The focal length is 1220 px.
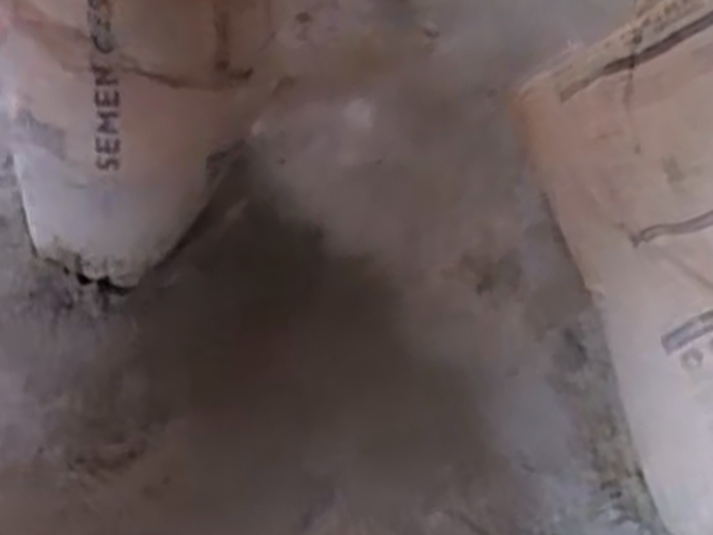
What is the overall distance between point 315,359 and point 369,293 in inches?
5.12

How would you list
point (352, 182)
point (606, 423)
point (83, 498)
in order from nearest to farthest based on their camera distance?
point (83, 498) < point (606, 423) < point (352, 182)

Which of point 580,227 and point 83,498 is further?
point 580,227

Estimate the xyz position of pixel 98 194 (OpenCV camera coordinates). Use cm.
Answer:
(-26.5, -7.5, 123.6)

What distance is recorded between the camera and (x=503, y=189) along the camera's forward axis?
1.445 m

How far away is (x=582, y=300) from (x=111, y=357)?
51.1 cm

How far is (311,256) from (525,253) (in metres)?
0.240

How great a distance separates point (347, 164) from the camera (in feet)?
4.959

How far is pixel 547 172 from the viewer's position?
1.396 metres

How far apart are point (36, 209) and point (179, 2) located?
0.962ft

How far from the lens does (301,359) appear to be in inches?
49.68

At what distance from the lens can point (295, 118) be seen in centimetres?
154.7

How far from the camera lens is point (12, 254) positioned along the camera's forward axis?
51.15 inches

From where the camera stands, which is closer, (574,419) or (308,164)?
(574,419)

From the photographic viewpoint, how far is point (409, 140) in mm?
1510

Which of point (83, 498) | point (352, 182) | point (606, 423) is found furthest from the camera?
point (352, 182)

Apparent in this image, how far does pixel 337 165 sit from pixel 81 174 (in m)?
0.385

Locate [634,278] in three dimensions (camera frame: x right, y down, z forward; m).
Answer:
(0.264, 0.009, 1.190)

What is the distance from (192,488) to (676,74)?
0.627 metres

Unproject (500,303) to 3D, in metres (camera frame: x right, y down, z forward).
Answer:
(0.156, 0.038, 1.358)

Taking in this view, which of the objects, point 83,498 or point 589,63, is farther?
point 589,63

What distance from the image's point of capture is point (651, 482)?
1.135m

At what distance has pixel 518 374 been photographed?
1.301 m
